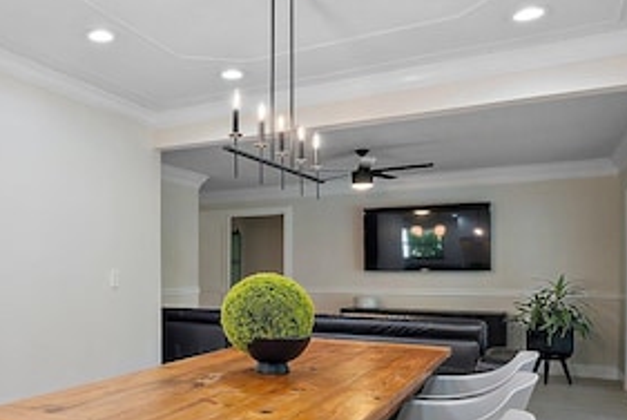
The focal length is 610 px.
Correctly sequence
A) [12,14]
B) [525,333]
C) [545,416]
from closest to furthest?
[12,14] → [545,416] → [525,333]

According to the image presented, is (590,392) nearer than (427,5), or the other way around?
(427,5)

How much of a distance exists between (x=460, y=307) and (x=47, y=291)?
5.79 m

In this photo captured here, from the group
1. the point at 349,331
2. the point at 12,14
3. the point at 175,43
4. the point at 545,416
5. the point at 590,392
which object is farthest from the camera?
the point at 590,392

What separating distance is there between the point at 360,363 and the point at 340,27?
173cm

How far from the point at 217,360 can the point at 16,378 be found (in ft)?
4.94

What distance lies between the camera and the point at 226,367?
8.05 ft

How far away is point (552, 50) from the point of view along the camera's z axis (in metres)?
3.83

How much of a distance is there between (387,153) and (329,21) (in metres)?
3.65

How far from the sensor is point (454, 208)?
8244 mm

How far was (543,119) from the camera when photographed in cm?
564

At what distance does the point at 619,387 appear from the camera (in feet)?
22.5

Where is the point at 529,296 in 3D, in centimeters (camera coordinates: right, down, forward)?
(244, 106, 800)

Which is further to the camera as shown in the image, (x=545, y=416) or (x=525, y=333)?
(x=525, y=333)

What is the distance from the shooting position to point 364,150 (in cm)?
654

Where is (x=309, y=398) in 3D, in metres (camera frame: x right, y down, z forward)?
(-0.03, 0.59, 1.93)

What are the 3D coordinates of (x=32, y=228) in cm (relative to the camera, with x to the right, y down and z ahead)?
(-171, 11, 347)

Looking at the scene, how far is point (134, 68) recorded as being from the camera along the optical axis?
3746 mm

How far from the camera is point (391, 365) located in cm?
270

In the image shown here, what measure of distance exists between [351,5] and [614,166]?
18.3ft

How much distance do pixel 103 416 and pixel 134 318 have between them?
300cm

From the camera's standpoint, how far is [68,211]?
378 cm

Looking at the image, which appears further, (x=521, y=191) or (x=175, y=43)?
(x=521, y=191)
